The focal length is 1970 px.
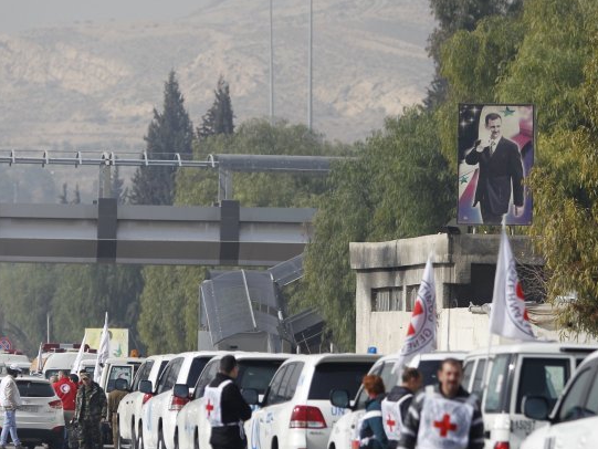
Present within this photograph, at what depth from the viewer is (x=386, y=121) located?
6573 centimetres

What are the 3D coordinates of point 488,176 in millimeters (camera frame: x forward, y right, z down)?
(39849, 3807, -968)

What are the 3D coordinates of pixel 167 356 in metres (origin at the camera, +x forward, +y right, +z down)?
(31.15, -2.08, 2.09)

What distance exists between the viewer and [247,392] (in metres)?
22.8

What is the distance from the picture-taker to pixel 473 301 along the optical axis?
42275 mm

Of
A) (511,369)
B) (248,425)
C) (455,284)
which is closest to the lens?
(511,369)

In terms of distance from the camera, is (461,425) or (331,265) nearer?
(461,425)

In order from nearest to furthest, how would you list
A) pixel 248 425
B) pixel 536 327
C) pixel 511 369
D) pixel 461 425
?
pixel 461 425
pixel 511 369
pixel 248 425
pixel 536 327

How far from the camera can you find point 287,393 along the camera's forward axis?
22.3m

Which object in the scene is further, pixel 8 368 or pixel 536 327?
pixel 8 368

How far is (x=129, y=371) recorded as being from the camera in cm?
4058

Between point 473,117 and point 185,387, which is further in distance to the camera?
point 473,117

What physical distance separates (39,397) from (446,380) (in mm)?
25813

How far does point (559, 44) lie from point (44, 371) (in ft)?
53.0

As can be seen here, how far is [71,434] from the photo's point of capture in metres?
40.8

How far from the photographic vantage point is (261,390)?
2525 cm

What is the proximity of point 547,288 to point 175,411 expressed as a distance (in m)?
5.45

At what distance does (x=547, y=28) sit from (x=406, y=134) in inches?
407

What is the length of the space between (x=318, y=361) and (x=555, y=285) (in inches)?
223

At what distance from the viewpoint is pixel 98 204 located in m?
70.5

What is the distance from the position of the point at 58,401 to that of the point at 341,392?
19.9 metres

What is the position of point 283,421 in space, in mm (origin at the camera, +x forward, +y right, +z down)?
(21670, -170, 2168)

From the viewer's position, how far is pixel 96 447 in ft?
118
